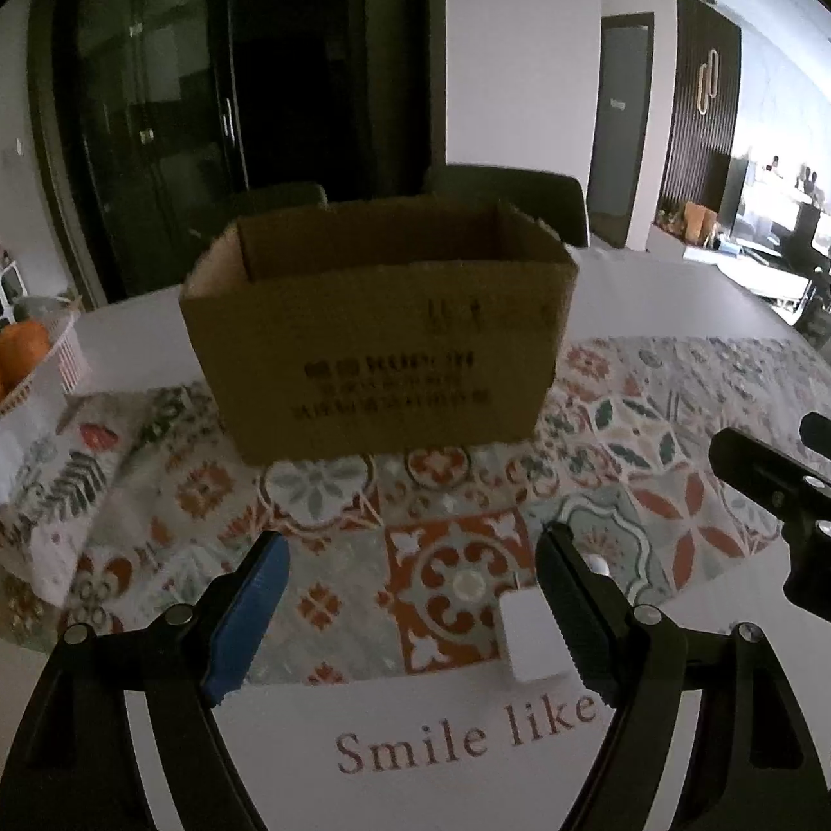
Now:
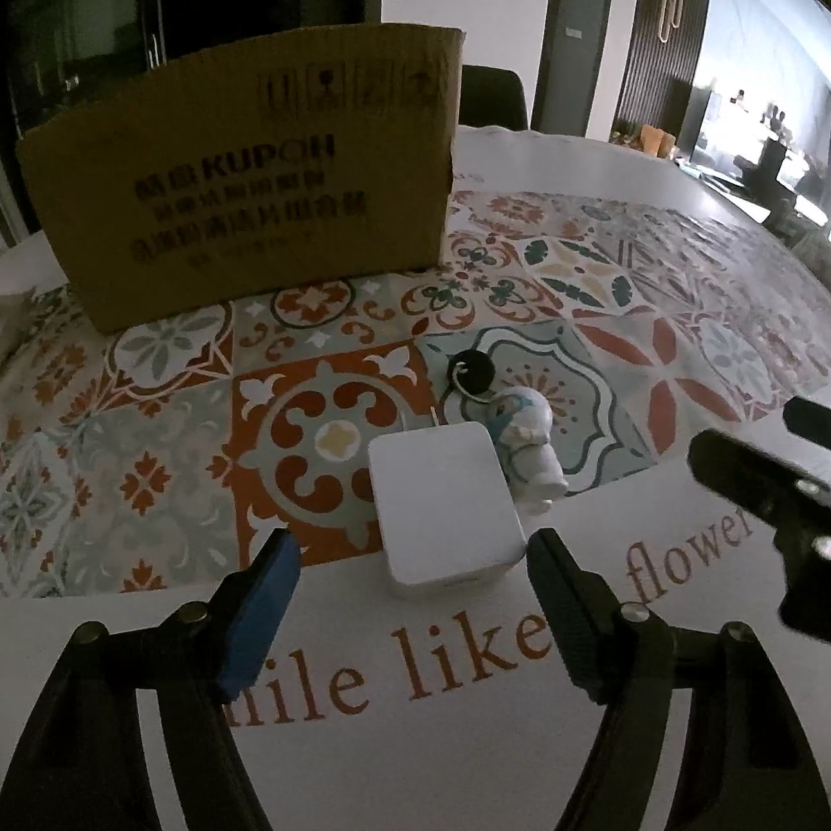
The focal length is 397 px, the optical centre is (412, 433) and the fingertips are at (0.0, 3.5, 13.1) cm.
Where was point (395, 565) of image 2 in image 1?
[516, 671]
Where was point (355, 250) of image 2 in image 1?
[473, 427]
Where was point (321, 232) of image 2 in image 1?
[450, 414]
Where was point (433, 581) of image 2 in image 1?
[536, 679]
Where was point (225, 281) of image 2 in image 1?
[366, 439]
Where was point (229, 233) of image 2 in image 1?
[380, 410]
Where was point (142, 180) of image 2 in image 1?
[312, 363]
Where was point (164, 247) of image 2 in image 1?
[323, 413]
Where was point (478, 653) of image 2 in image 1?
[553, 718]
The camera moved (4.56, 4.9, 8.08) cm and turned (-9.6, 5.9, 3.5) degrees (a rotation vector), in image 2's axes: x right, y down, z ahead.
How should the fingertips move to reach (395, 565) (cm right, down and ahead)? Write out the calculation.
Same point in image 1: (516, 671)
Lens distortion: too large to triangulate
Depth ≈ 11.3 cm
Right of the camera = (x − centre x) × depth ÷ focal length = (395 − 412) × 11.3 ÷ 397 = -0.5 cm
Down from the camera = (y − centre y) × depth ÷ focal length = (565 − 433) × 11.3 ÷ 397 = 3.8 cm
Offset = (right, down, depth) − fingertips = (-0.5, 3.8, 11.3) − (0.0, 3.5, 13.1) = (-0.5, 0.3, -1.8) cm
Is that point where the fingertips would close? yes
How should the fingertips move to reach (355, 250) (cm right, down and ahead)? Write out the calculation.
Same point in image 1: (473, 427)
Lens distortion: too large to triangulate
Depth ≈ 20.6 cm
Right of the camera ≈ -3.2 cm
Down from the camera ≈ -10.3 cm
Offset = (right, down, depth) − fingertips = (-3.2, -10.3, 20.6) − (0.0, 3.5, 13.1) = (-3.2, -13.8, 7.5) cm
Is that point where the fingertips would close? no
